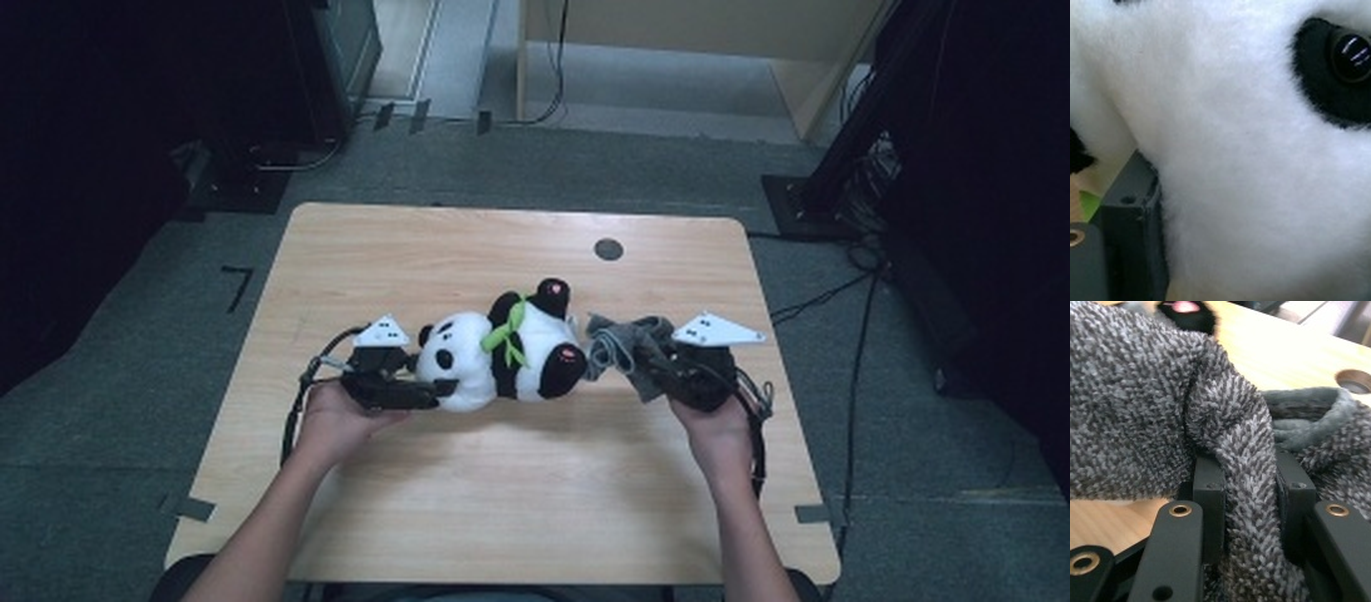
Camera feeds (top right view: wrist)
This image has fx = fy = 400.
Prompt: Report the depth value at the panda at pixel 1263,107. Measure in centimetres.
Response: Roughly 8.2 cm.

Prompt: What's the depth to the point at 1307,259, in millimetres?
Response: Roughly 74 mm.

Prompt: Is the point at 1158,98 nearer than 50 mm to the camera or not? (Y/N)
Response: N.

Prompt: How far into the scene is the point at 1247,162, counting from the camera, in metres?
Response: Roughly 0.083 m.

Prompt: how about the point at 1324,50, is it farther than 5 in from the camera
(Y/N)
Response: N.

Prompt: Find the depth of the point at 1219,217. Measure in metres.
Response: Roughly 0.078 m.

